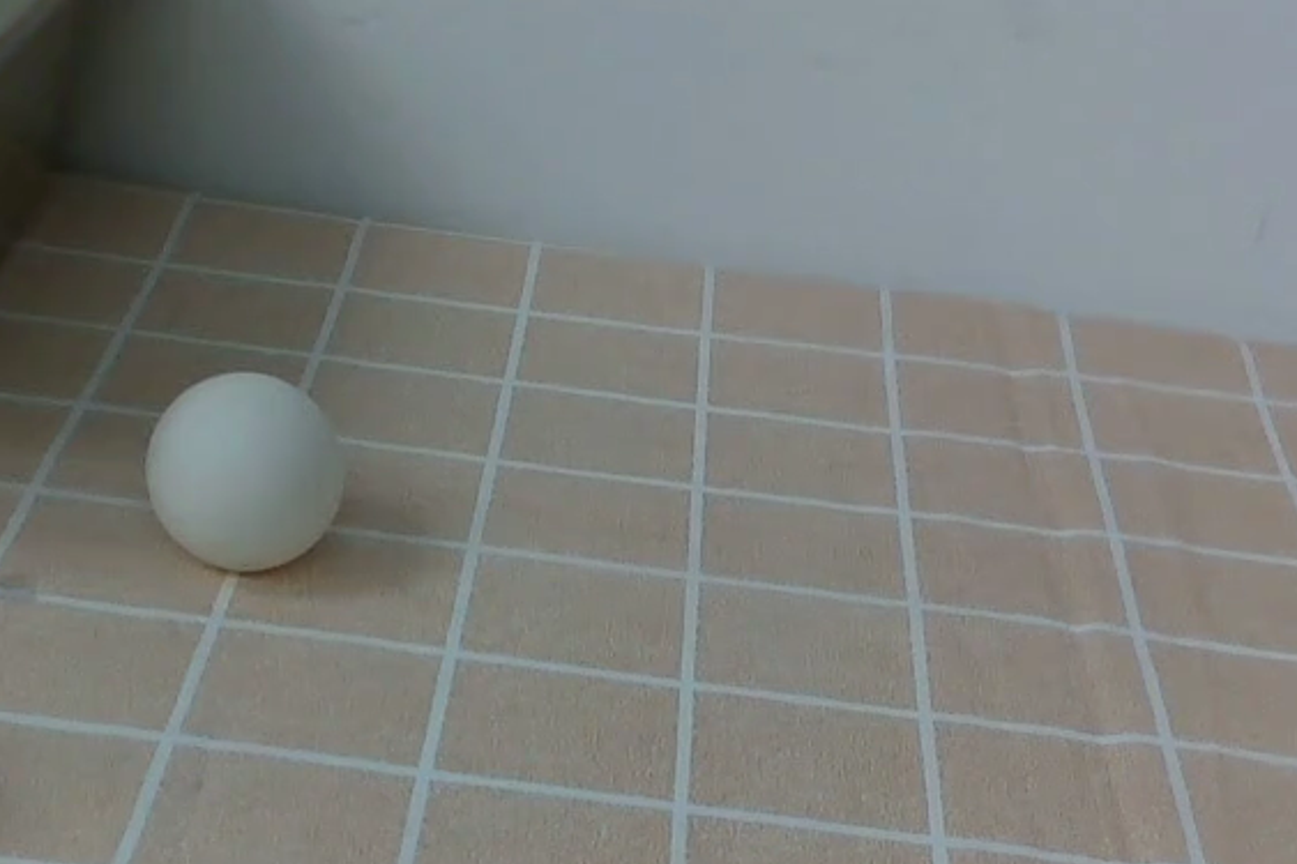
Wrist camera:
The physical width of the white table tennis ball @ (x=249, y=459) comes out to 4 cm.
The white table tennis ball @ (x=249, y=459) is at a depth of 41 cm.
